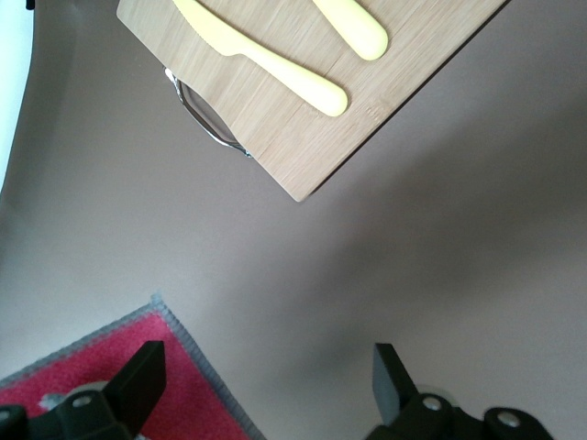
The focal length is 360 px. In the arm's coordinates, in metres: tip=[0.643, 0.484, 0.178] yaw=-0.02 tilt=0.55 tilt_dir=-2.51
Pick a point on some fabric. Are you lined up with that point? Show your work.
Fabric: pixel (196, 407)
Spot straight below the gripper: (368, 212)
Gap right in the image ≈ -0.022 m
Gap up in the image ≈ -0.015 m
Image right, in the arm's axes = (cos(yaw), sin(yaw)) = (cos(-0.02), sin(-0.02)) = (1.000, -0.020)
Image up, in the arm's axes = (-sin(yaw), cos(yaw)) = (0.020, 1.000)
Move = gap right × image right + gap up × image up = -0.022 × (1.000, -0.020) + (-0.015) × (0.020, 1.000) = (-0.022, -0.015) m
New position = tip + move = (0.643, 0.484) + (-0.022, -0.015) = (0.621, 0.469) m
Length of the move = √((-0.022)² + (-0.015)²) = 0.027 m
Lined up (within 0.02 m)? 0.027 ≥ 0.02, so no
